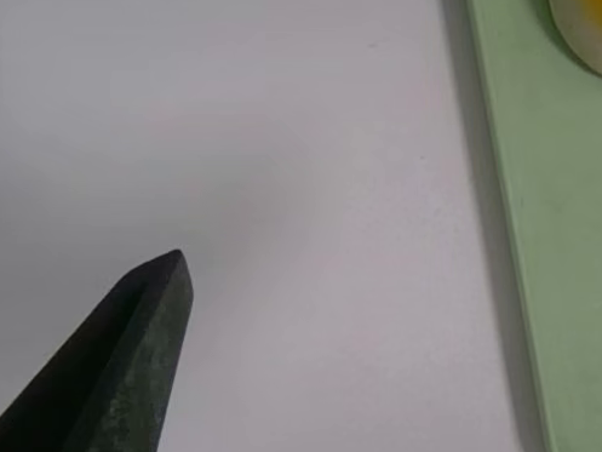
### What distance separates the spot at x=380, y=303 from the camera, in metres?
0.269 m

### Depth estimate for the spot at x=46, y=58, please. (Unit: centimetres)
27.8 cm

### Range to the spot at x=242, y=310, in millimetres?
269 mm

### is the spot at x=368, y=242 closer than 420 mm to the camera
yes

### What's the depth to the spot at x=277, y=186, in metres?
0.273 m

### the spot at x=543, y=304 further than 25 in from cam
no

